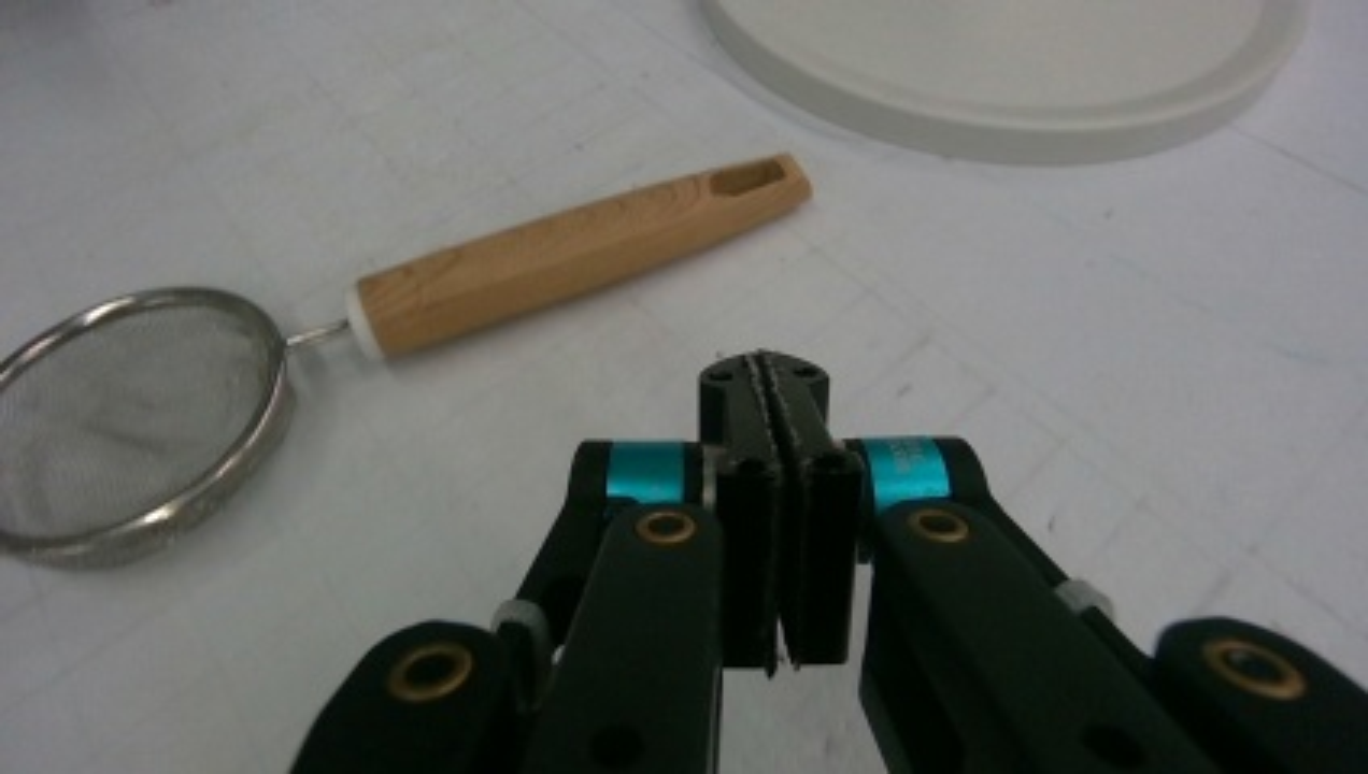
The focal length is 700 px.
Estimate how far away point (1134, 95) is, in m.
0.203
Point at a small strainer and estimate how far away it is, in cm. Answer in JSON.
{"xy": [143, 391], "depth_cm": 17.2}
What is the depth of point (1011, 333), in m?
0.175
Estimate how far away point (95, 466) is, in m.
0.161
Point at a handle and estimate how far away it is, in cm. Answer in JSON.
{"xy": [575, 249], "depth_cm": 17.1}
